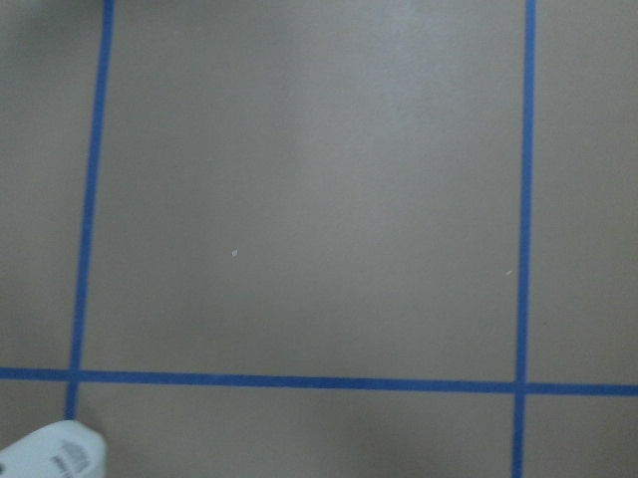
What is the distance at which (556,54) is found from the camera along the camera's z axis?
43.8 centimetres

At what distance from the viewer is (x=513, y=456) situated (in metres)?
0.41

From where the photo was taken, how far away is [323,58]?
0.43 m

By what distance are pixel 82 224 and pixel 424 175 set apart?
314 millimetres

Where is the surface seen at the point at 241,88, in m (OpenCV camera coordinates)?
(-0.072, -0.139, 0.428)

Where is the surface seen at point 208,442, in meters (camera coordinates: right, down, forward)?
(-0.096, 0.179, 0.400)

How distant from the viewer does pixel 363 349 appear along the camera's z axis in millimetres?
410

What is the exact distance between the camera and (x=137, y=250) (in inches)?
16.26

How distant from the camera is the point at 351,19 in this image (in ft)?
1.43

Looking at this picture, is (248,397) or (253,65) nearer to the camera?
(248,397)

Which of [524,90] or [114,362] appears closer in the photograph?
[114,362]

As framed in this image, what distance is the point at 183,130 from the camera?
1.389ft

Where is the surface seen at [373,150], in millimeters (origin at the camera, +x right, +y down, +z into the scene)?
(50, -80, 426)

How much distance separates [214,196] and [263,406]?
0.19 m

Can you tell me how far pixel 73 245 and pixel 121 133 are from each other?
11.0 cm

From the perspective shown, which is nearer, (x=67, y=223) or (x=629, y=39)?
(x=67, y=223)

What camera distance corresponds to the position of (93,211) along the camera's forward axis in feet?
1.36

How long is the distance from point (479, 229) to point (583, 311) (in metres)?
0.12

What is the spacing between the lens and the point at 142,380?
1.324 feet

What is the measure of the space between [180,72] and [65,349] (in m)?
0.27

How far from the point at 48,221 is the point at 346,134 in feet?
0.92
